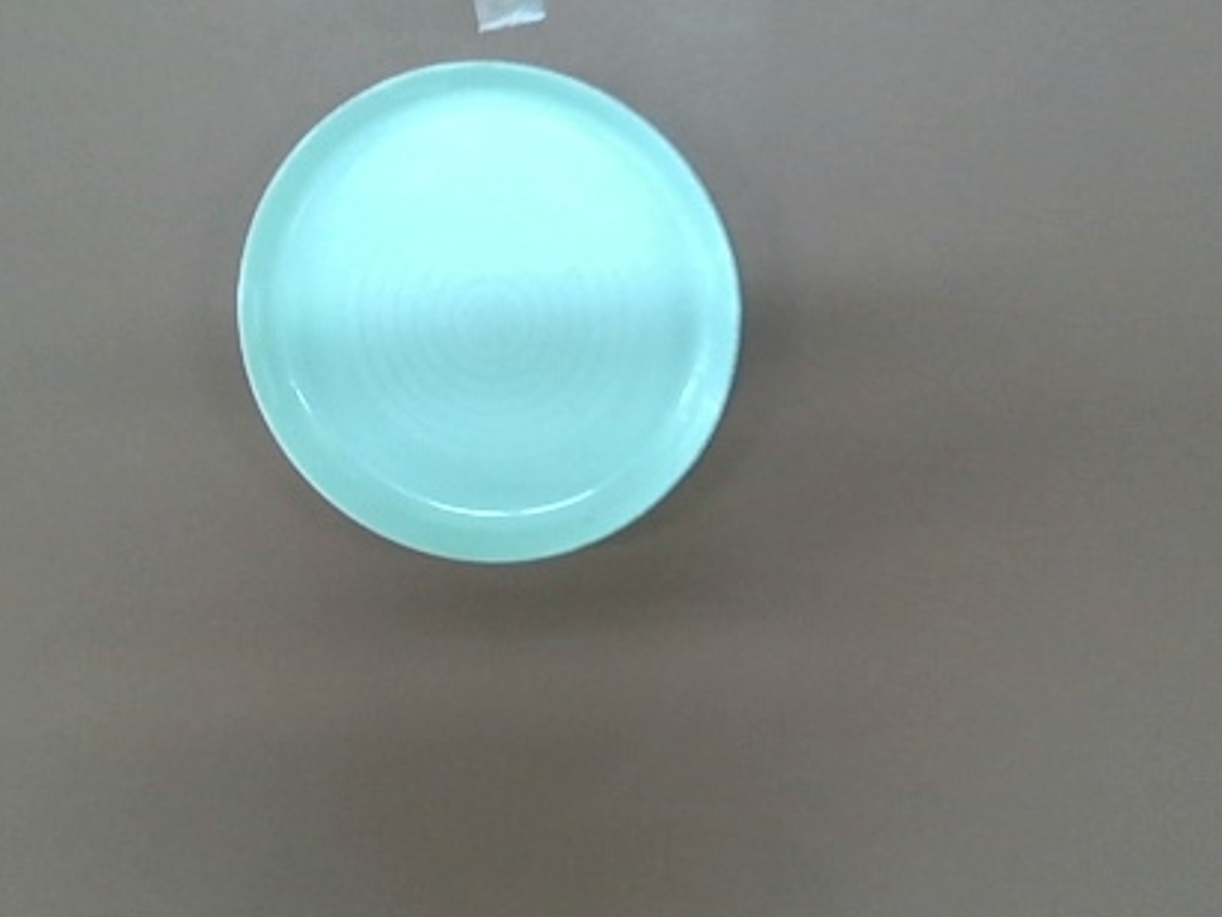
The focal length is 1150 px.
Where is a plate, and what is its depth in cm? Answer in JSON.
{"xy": [493, 283], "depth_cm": 43.0}
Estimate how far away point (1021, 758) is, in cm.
49.4
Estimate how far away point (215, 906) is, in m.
0.53
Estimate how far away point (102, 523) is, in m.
0.47
